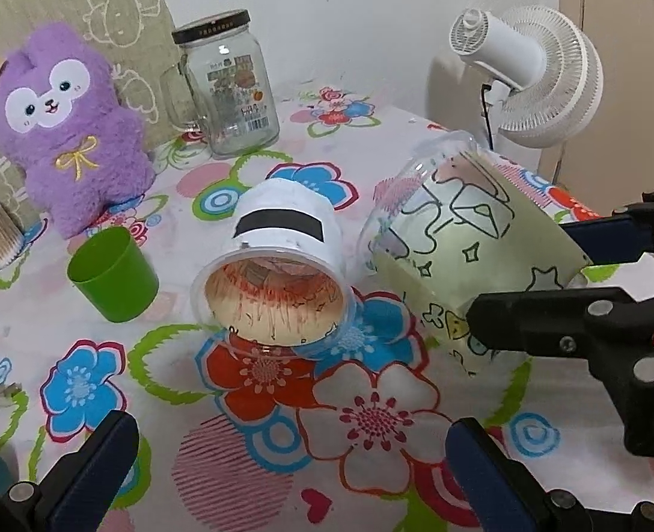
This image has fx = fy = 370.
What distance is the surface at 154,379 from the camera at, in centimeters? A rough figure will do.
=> 19
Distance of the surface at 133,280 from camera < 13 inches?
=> yes
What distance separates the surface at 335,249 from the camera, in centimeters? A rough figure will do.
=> 18
